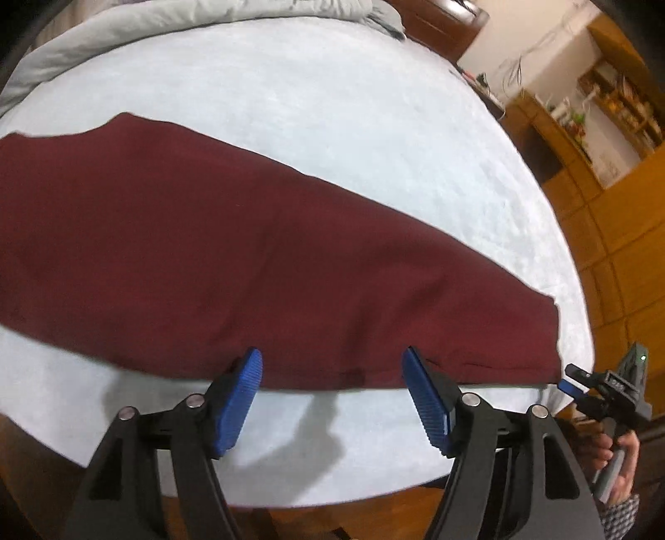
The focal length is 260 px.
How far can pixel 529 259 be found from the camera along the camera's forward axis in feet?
1.14

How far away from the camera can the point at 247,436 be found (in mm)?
137

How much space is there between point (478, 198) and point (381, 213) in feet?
0.79

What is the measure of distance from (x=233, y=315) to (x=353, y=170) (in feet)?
0.66

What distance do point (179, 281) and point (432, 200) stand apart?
0.29 m

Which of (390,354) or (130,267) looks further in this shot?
(390,354)

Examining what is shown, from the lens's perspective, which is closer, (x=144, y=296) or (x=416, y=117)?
(x=144, y=296)

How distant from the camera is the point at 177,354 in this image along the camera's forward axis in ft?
0.43

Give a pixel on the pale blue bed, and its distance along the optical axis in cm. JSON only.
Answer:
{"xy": [332, 124], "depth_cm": 29.0}

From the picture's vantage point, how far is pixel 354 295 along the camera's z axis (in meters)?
0.18

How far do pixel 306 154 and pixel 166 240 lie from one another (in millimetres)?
169

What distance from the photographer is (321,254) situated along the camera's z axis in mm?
185

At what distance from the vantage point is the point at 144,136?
16.7 centimetres

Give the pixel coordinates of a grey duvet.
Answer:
(207, 29)

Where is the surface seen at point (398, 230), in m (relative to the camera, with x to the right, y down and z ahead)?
(0.059, -0.045, 0.215)

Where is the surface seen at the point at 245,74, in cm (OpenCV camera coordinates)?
(-13.1, -31.8, 28.1)

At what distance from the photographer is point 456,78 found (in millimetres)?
871

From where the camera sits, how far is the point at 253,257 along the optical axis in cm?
16.8

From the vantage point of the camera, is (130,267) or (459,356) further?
(459,356)
